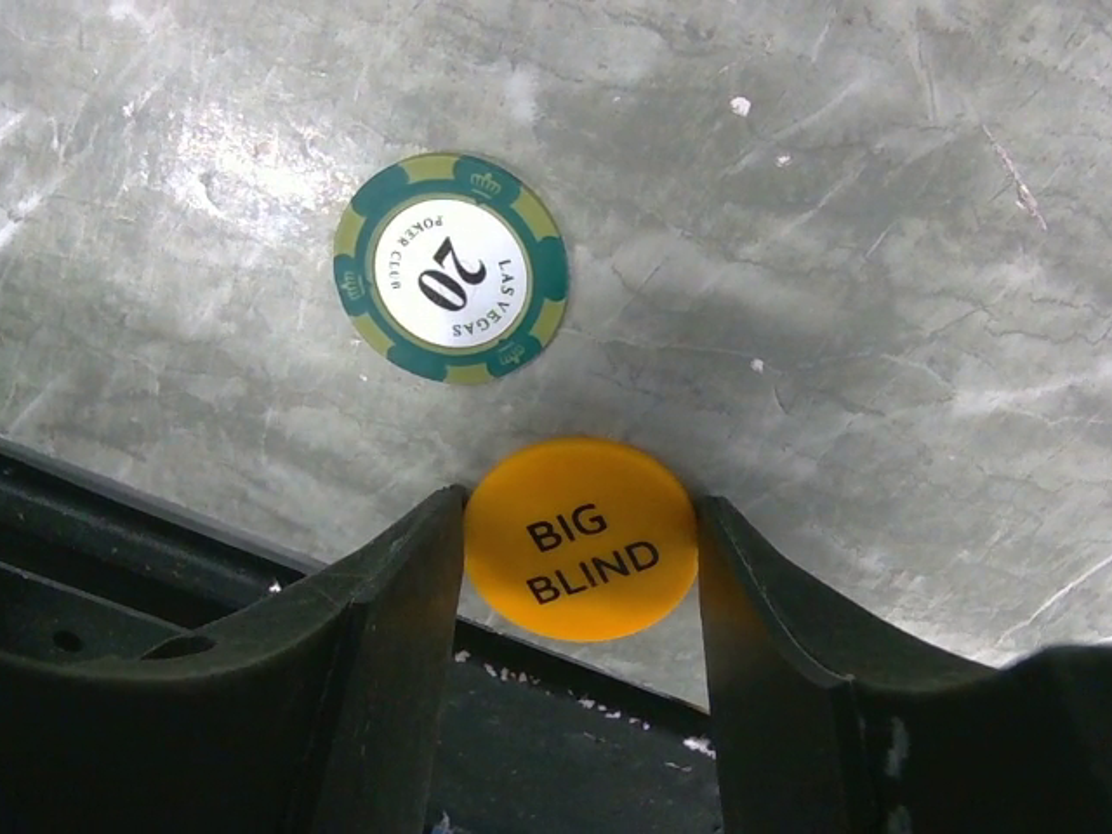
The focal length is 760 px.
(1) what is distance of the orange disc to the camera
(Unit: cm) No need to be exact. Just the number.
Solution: 15
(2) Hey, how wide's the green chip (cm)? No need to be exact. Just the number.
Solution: 4
